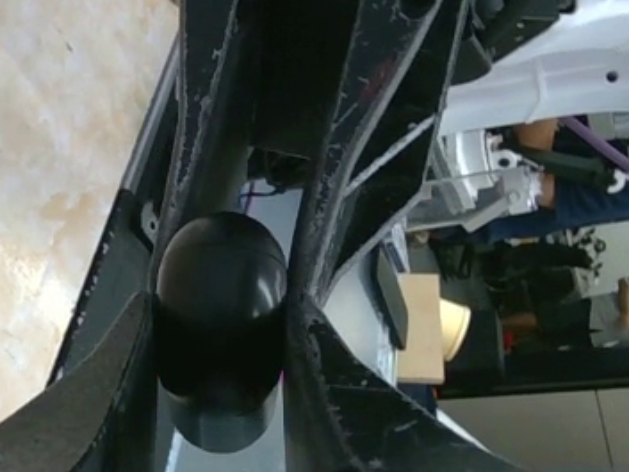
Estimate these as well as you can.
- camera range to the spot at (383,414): 9 cm
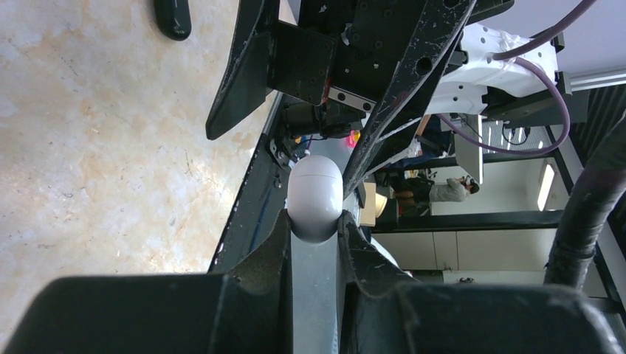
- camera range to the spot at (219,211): 41 cm
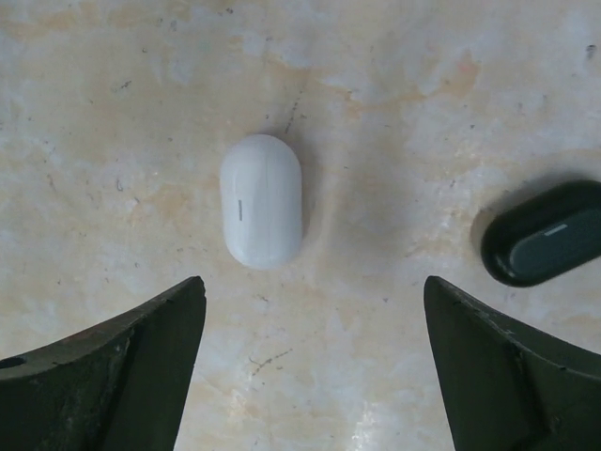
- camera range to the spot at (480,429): 9 cm
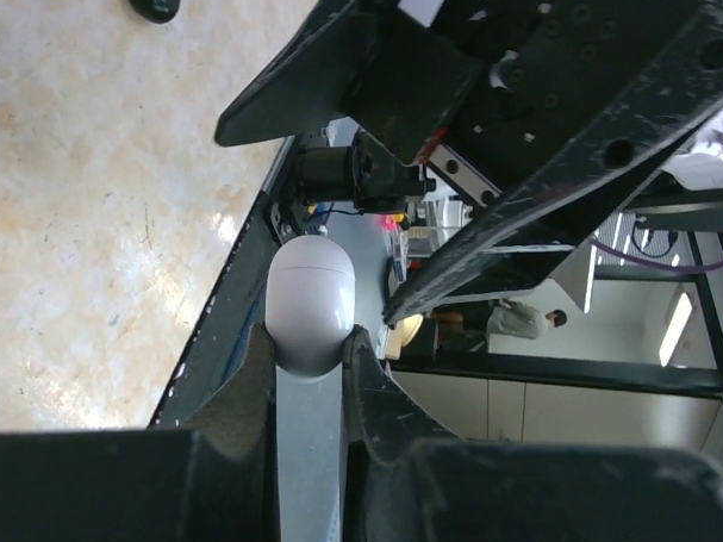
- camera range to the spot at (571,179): 15 cm
